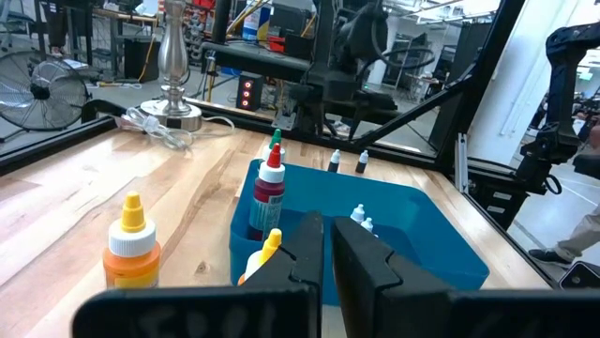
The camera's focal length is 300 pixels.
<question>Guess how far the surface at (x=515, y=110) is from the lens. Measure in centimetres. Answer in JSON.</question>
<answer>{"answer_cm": 304.2}</answer>
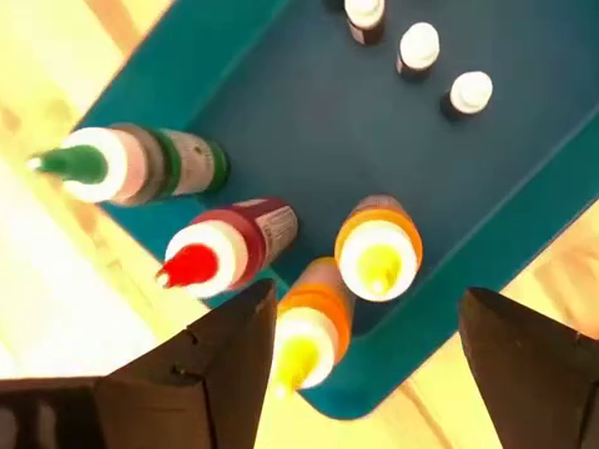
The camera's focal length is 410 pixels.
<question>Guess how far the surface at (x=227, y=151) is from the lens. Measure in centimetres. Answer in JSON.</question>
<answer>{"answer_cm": 24.5}</answer>
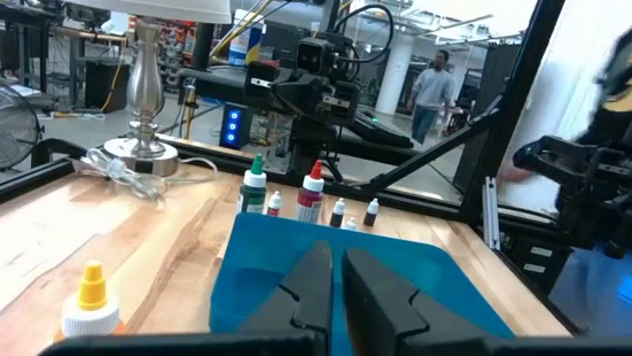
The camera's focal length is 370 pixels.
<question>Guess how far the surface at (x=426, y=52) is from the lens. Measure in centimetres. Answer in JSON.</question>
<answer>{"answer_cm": 431.7}</answer>
